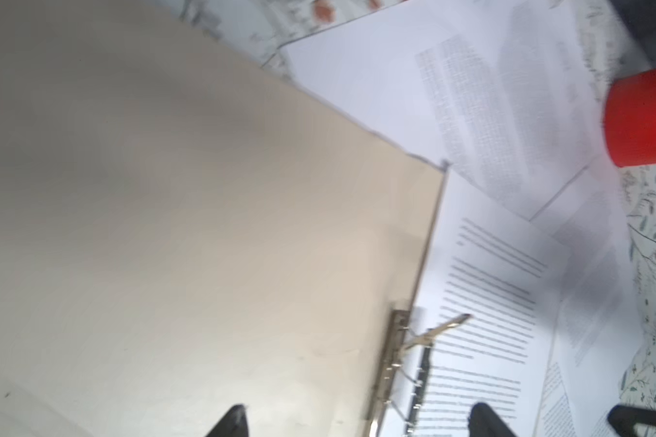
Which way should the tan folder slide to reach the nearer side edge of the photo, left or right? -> Left
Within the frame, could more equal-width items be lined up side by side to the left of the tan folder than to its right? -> No
